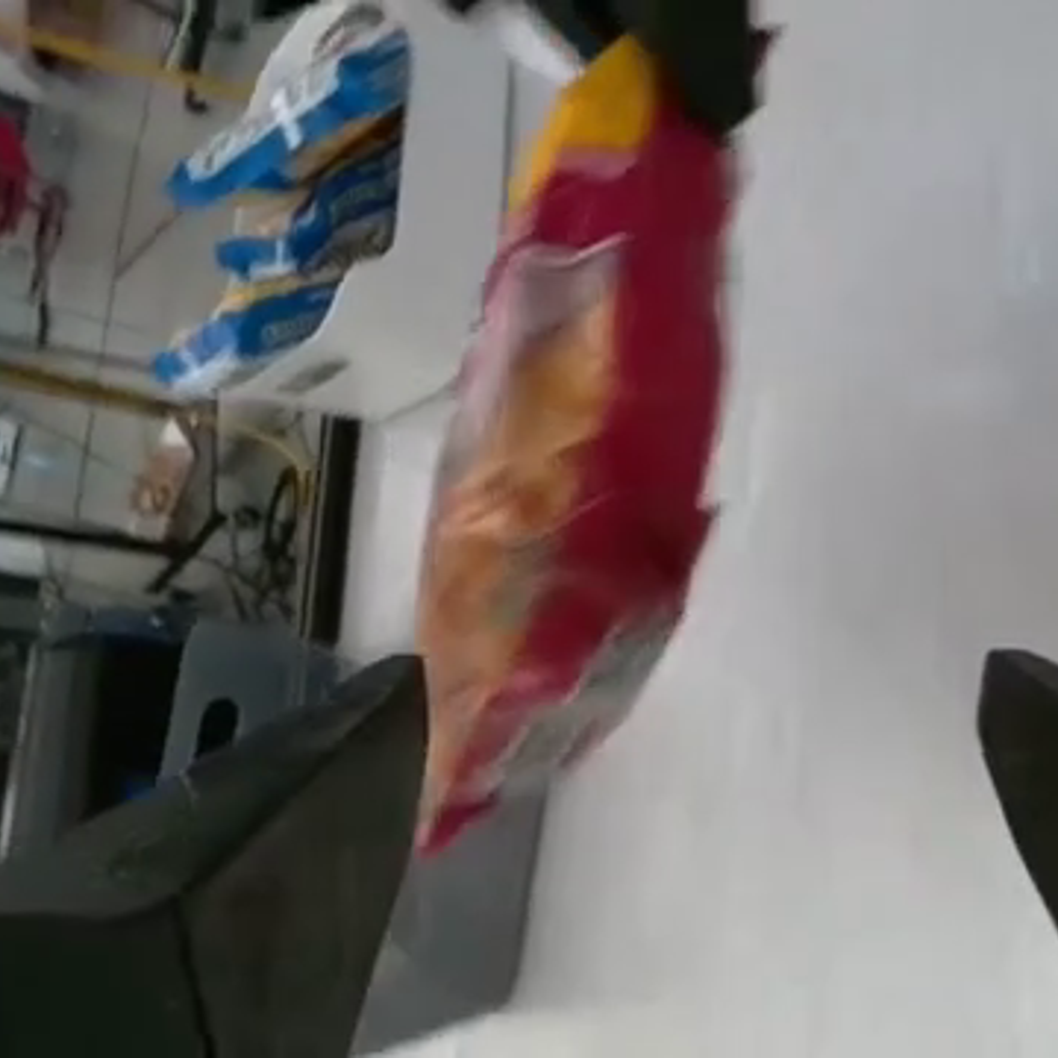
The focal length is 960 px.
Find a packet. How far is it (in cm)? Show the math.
Location: (571, 501)
Endpoints: (457, 405), (715, 448)
Size in the image = √((715 - 457)² + (448 - 405)²) = 262 px
Physical size ≈ 3.7 cm
Depth = focal length · physical size / size in the image = 960 · 3.7 / 262 = 13.6 cm
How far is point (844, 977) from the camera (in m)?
0.256
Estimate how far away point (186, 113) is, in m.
4.062
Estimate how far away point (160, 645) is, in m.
2.260
